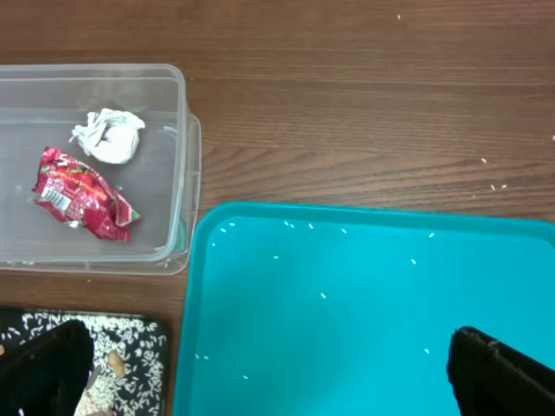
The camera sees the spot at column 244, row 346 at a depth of 38.8 cm.
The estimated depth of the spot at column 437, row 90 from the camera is 45.3 cm.
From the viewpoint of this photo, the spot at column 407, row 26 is 47.3 cm away.
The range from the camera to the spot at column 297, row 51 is 46.8 cm.
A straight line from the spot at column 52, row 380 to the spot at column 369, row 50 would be 48.0 cm long.
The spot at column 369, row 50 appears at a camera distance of 46.6 cm.
